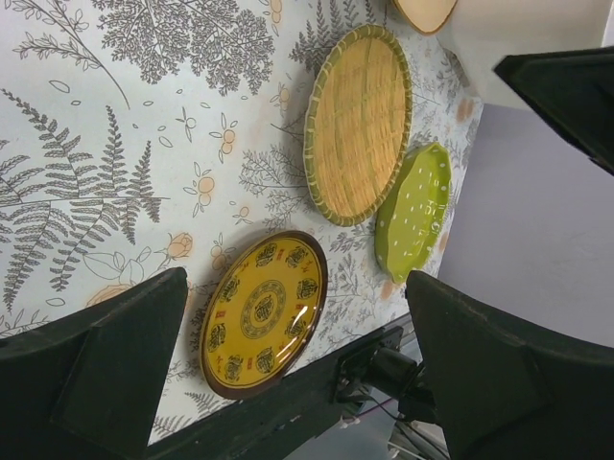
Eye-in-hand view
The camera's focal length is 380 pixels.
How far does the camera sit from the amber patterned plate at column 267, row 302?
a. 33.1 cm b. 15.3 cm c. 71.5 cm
a
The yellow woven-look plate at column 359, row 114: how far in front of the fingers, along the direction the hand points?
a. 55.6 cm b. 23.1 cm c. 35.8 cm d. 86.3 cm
b
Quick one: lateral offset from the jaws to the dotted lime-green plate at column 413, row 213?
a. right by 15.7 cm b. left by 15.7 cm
a
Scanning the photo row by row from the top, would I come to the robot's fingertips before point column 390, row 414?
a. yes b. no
a
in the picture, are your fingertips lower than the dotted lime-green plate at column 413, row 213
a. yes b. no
a
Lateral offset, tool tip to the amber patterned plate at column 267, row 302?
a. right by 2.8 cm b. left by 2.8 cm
b
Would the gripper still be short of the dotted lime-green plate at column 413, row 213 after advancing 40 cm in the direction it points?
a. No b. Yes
a
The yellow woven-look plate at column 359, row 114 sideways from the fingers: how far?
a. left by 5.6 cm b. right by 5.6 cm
b
